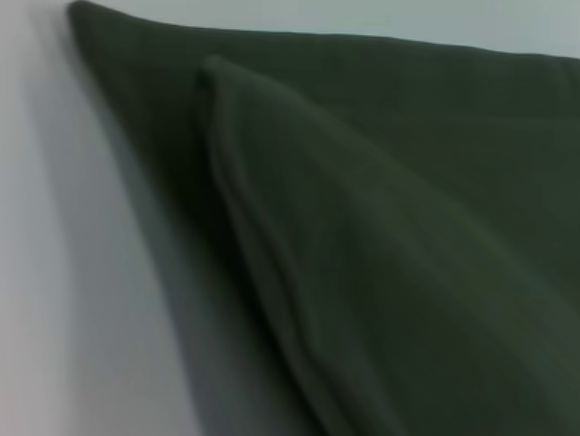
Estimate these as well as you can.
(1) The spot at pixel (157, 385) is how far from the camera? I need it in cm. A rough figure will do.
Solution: Somewhere near 23 cm.
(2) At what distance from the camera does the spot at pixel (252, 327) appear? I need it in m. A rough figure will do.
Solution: Maybe 0.25 m.
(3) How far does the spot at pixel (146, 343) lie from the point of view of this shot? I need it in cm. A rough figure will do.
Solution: Somewhere near 23 cm.
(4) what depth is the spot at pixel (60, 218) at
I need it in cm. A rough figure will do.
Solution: About 24 cm from the camera.
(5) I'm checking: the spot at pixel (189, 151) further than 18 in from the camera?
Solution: no
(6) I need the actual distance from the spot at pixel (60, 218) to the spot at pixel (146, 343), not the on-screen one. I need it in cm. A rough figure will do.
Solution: roughly 4 cm
